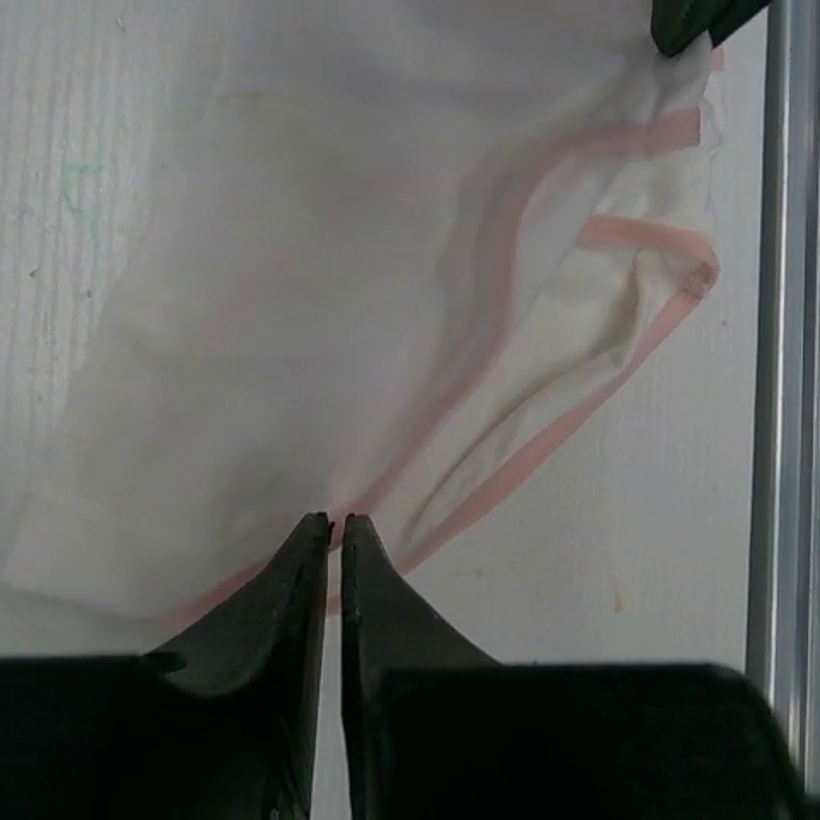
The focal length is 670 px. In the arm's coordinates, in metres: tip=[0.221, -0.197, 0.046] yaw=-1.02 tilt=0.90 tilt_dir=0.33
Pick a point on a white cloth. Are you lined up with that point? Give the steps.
White cloth: at (405, 263)
Where the gripper would land if lowered vertically: (309, 507)
Offset right in the image ≈ 0.028 m
Offset up in the image ≈ 0.071 m
Image right, in the arm's axes = (cos(yaw), sin(yaw)) = (cos(-1.02), sin(-1.02)) = (0.523, -0.852)
Image up, in the arm's axes = (-sin(yaw), cos(yaw)) = (0.852, 0.523)
Move = offset right · image right + offset up · image up = 0.028 · (0.523, -0.852) + 0.071 · (0.852, 0.523) = (0.075, 0.013) m
New position = tip + move = (0.221, -0.197) + (0.075, 0.013) = (0.296, -0.184) m
Distance to move = √(0.075² + 0.013²) = 0.076 m
Lined up (within 0.02 m)? 0.076 ≥ 0.02, so no
